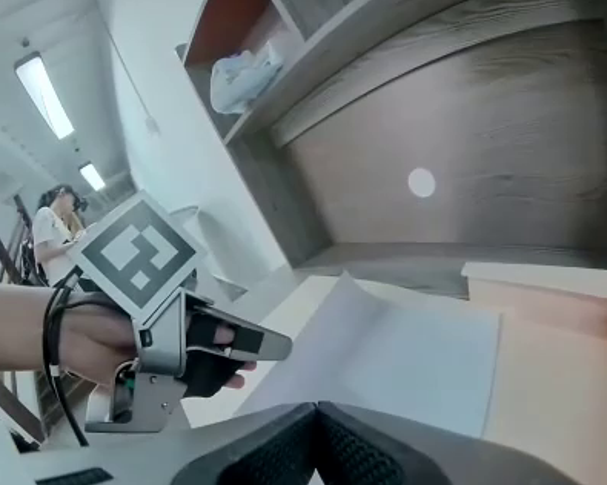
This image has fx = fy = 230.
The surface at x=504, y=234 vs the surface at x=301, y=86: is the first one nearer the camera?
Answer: Yes
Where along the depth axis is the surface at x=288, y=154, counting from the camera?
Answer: ~561 millimetres
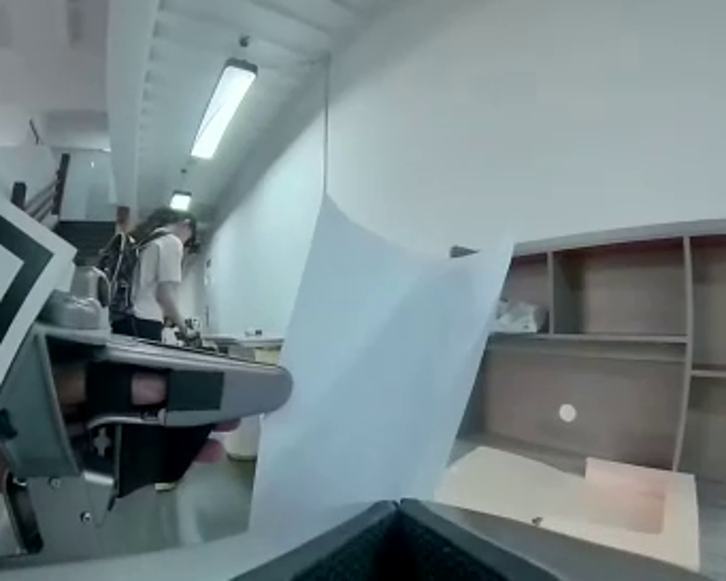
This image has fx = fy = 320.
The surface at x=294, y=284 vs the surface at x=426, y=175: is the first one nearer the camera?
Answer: No
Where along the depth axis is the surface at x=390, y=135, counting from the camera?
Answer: ~1445 millimetres
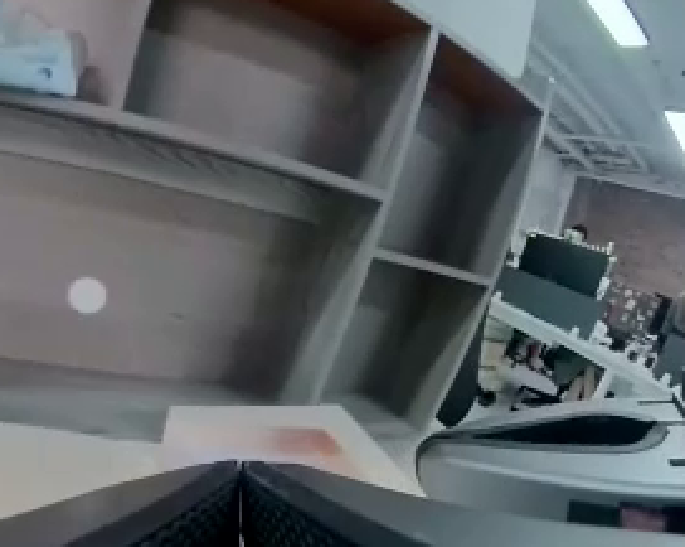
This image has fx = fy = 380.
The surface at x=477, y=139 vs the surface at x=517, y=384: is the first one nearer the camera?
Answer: Yes
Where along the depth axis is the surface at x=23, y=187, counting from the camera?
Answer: ~336 millimetres
